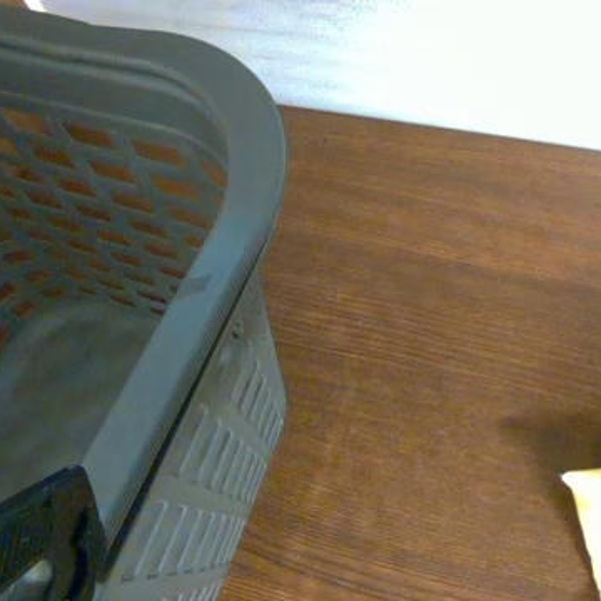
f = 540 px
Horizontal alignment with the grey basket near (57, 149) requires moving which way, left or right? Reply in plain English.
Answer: To reach the grey basket, the hand has to go left.
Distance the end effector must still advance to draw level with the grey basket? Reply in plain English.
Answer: Looking down the gripper's axis, the fingertips are behind the grey basket by 21.0 cm.
